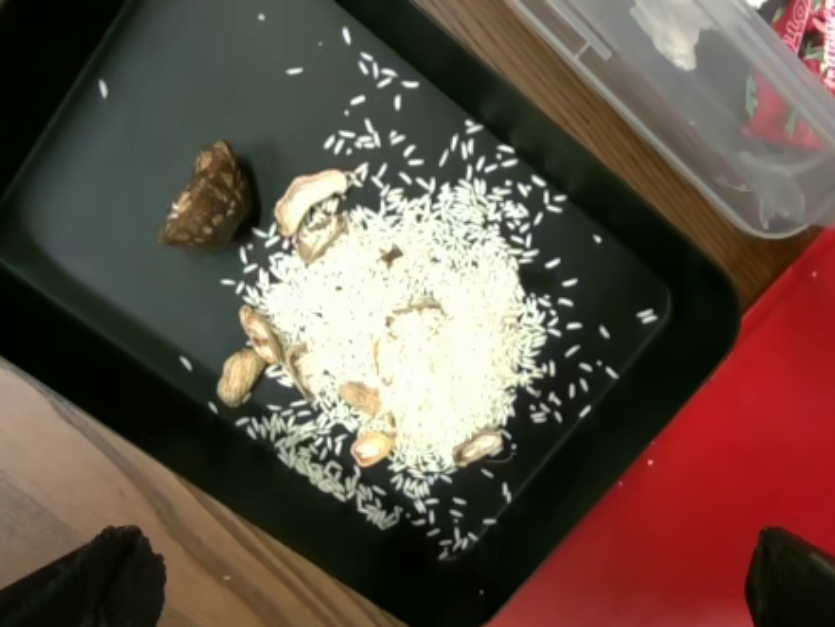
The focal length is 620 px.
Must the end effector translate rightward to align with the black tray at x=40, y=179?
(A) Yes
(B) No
B
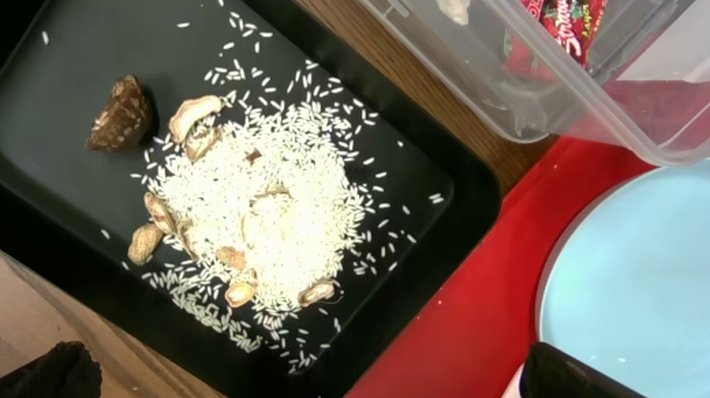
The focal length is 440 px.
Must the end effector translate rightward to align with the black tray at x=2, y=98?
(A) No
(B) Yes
A
